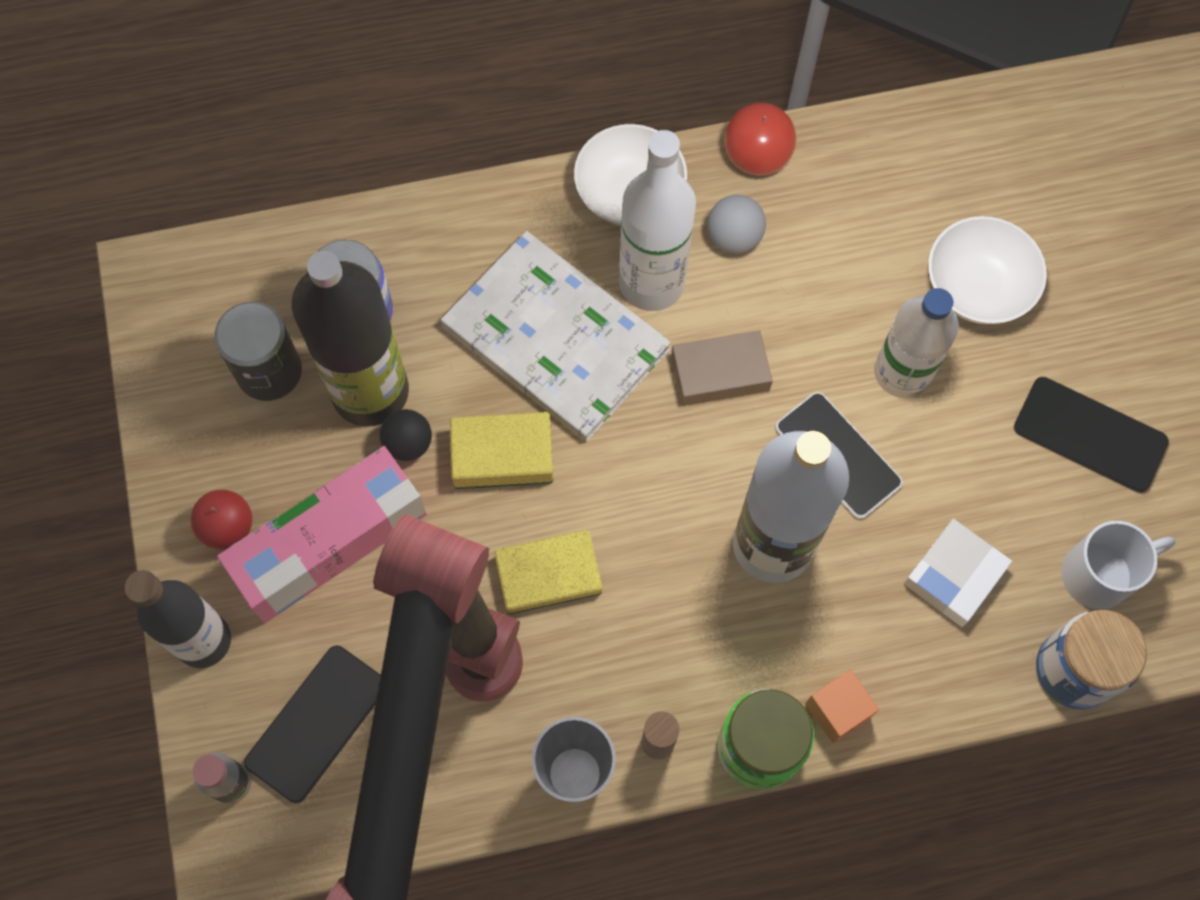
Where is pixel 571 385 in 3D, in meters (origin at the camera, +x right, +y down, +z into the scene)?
(-0.031, -0.071, 1.667)

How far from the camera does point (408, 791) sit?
110.0cm

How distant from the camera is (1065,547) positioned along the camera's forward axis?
1.63 meters

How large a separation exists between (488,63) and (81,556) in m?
1.09

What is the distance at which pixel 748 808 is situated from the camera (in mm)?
2245

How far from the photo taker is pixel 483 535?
1634 millimetres

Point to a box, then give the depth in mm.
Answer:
[958, 572], 1594 mm

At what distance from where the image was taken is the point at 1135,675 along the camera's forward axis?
147.9 centimetres

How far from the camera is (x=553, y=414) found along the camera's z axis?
5.485 ft

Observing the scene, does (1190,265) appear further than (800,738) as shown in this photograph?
Yes

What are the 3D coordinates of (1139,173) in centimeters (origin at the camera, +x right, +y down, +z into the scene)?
(63.7, -32.7, 178.6)

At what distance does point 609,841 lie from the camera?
2.23m

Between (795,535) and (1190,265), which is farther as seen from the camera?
(1190,265)

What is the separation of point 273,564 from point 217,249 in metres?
0.41

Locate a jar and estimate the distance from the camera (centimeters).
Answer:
[765, 739], 146.0 centimeters

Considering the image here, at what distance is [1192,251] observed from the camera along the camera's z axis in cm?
175.2

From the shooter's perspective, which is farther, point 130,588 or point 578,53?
point 578,53

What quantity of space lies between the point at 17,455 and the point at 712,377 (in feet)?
4.28

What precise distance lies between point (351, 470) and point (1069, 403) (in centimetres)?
79.1
